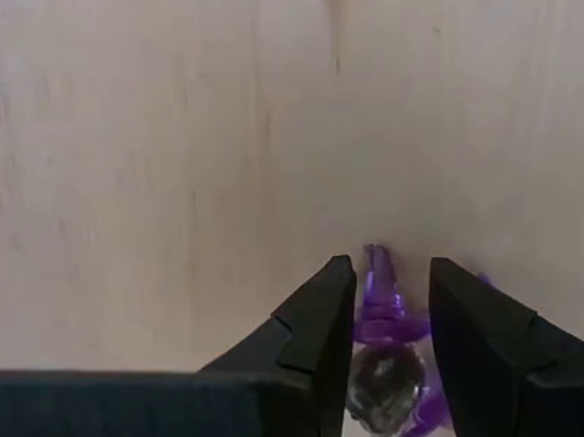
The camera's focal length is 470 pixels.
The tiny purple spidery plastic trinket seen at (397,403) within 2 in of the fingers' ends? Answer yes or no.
yes
